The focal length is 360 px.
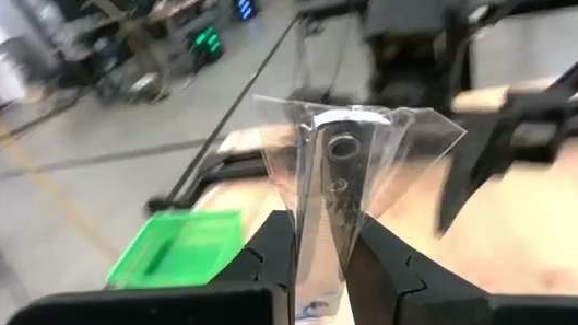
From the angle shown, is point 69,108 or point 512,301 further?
point 69,108

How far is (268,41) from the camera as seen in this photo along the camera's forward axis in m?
4.722

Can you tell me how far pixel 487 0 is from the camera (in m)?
0.802

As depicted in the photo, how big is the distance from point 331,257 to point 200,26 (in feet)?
16.442

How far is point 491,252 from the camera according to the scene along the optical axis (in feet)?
1.191

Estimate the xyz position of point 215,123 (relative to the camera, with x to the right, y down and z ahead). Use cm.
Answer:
(-62.9, -33.9, 303.7)

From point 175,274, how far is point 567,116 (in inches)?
17.68

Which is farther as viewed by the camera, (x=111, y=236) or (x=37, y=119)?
(x=37, y=119)

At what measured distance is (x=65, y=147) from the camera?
372.2 centimetres

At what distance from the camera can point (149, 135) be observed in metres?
3.294

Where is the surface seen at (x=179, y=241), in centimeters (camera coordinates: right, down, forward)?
(-15.9, 11.4, 51.5)

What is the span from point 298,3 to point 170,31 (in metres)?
3.743

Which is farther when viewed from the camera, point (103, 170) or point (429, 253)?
point (103, 170)

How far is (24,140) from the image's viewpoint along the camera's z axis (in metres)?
4.390

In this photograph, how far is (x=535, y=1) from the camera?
759mm

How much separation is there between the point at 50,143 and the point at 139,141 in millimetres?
1549

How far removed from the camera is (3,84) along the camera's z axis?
4833 millimetres

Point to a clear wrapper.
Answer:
(334, 193)
